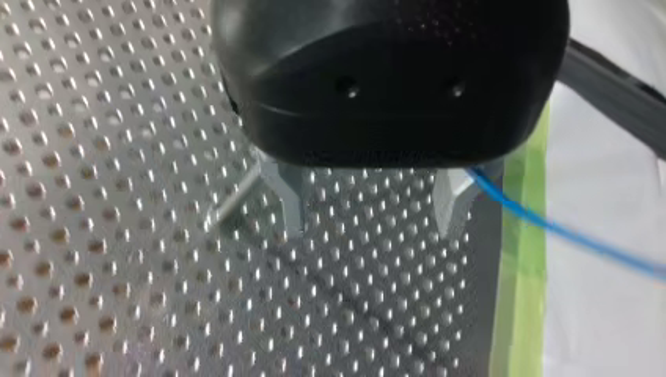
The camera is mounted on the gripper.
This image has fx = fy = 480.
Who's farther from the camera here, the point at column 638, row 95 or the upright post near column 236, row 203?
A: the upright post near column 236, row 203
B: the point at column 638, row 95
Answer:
B
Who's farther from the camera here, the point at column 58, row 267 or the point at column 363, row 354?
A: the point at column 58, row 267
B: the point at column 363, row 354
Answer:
B
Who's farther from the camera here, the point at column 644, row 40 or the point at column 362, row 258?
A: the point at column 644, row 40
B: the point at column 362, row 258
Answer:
A
